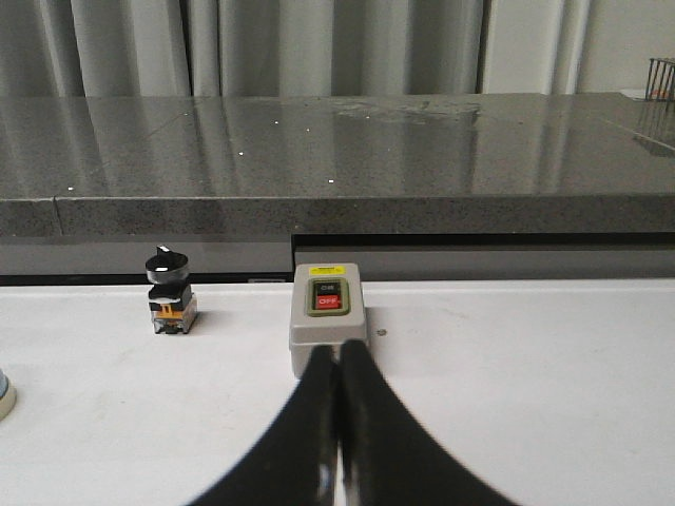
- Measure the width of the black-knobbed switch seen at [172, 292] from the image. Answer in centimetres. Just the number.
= 3
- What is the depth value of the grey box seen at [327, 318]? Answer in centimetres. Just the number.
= 39
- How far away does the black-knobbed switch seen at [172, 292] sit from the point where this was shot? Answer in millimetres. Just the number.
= 435
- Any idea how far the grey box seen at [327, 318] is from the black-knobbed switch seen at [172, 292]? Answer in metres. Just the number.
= 0.14
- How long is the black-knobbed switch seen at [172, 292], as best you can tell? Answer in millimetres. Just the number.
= 75
